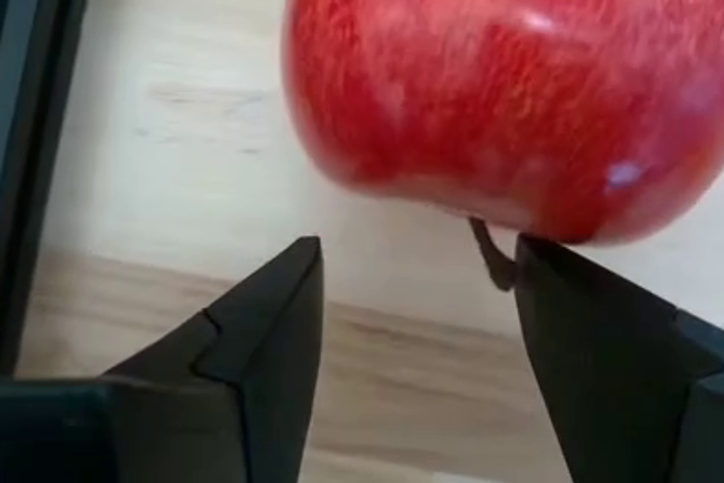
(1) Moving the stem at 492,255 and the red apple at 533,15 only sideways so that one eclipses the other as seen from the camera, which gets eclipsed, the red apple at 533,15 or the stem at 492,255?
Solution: The stem
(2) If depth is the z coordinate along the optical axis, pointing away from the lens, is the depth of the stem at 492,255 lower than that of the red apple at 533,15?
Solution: No
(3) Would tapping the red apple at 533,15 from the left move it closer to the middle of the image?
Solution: No
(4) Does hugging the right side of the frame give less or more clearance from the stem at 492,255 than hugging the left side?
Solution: Less
